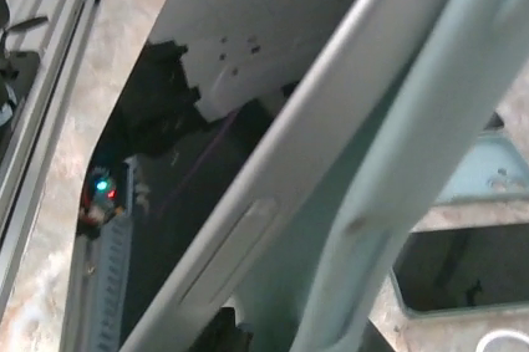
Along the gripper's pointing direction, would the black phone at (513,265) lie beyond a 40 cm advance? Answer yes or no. no
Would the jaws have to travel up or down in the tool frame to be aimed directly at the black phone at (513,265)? down
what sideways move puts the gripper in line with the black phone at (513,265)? right by 17.3 cm
